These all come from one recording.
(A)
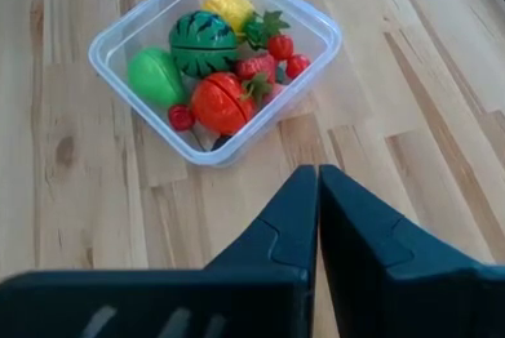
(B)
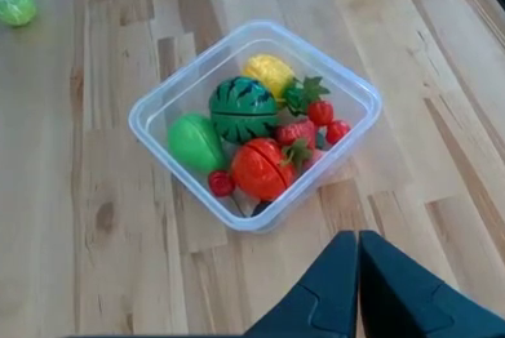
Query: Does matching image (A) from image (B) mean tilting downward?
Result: Yes.
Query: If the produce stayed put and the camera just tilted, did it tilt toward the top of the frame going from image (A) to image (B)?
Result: Yes.
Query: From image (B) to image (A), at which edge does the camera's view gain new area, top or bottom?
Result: Bottom.
